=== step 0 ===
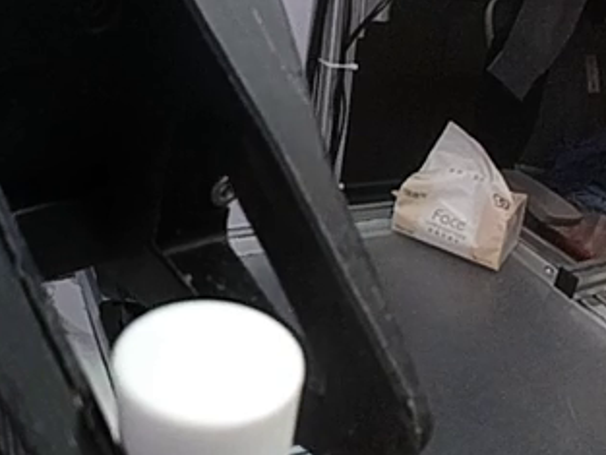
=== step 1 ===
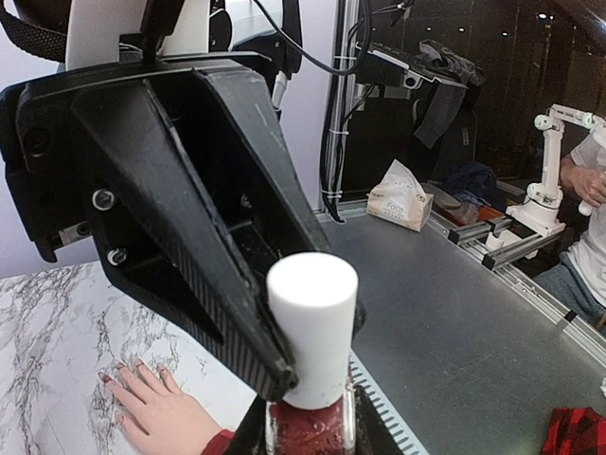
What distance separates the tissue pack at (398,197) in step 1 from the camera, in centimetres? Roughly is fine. 72
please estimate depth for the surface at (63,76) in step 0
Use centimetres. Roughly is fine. 10
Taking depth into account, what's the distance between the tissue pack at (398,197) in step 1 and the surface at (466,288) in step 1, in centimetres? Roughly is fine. 27
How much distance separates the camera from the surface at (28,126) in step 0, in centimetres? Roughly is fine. 10
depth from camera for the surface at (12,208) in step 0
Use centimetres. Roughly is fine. 11
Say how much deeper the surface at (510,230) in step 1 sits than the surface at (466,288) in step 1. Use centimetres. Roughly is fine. 21
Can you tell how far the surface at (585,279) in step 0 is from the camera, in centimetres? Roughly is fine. 70
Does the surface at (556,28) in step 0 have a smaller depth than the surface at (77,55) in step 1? No
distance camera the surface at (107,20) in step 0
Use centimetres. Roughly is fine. 10
